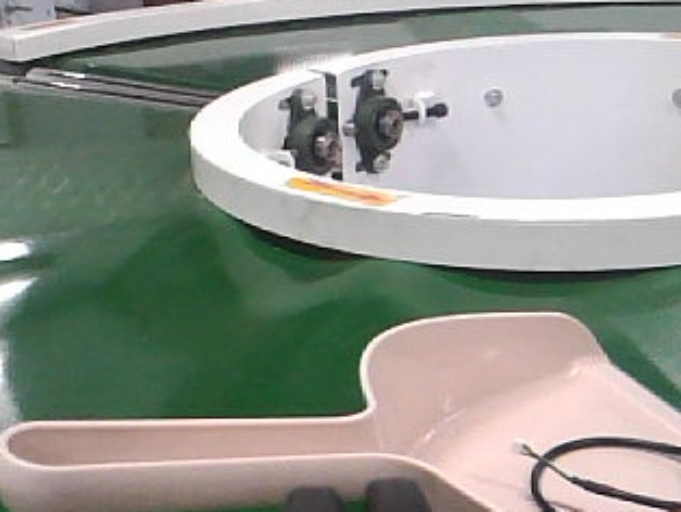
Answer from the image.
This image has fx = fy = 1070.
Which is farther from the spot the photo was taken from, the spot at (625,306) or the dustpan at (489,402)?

Of the pair the spot at (625,306) and the dustpan at (489,402), the one farther out is the spot at (625,306).

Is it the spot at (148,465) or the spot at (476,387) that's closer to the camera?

The spot at (148,465) and the spot at (476,387) differ in depth, and the closer of them is the spot at (148,465).

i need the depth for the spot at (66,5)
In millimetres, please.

The spot at (66,5) lies at roughly 2042 mm from the camera.

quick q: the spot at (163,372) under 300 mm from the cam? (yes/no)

no

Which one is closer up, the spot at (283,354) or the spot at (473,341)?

Weighing the spot at (283,354) against the spot at (473,341) for camera distance, the nearer is the spot at (473,341).

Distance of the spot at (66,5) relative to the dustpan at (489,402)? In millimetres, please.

The dustpan at (489,402) and the spot at (66,5) sit about 1755 mm from each other.

